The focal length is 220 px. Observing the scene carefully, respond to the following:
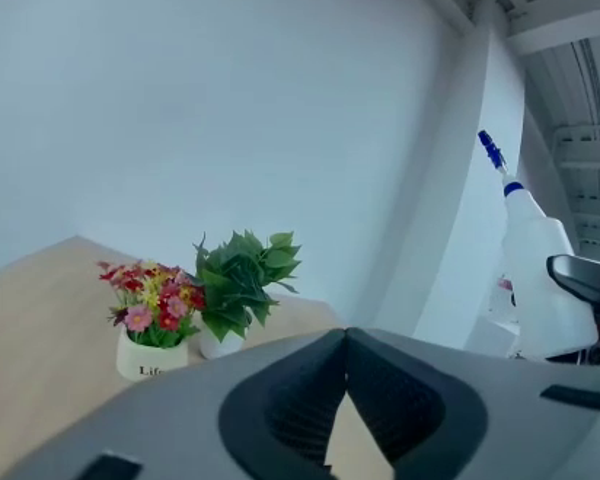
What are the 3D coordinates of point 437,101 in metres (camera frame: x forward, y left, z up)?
(0.995, -0.800, 0.846)

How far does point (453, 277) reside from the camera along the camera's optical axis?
91.6 cm

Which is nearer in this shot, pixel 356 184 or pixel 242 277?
pixel 242 277

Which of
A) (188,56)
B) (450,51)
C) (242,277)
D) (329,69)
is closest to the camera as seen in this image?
(242,277)

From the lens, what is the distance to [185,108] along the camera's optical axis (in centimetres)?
72.1

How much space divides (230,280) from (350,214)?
2.425 ft

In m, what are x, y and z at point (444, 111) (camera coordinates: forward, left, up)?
(1.015, -0.862, 0.796)

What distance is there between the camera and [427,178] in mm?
1050

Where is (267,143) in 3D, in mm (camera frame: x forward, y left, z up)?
(829, 139, 378)

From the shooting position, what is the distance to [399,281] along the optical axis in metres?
1.061

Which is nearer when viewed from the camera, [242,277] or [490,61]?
[242,277]

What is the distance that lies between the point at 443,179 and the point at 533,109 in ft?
6.534

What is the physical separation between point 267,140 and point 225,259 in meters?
0.627

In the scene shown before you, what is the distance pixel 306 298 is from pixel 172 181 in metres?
0.728

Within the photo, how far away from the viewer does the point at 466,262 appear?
93.2 centimetres

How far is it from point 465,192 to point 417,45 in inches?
37.66

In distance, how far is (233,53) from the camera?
710 mm

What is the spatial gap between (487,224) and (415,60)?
1.062m

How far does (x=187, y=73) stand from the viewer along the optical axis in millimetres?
688

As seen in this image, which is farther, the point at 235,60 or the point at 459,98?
the point at 459,98

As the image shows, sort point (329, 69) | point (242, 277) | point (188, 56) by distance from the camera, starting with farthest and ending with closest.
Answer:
point (329, 69) → point (188, 56) → point (242, 277)

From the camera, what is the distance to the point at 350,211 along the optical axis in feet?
3.209

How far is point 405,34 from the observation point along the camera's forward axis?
854 mm
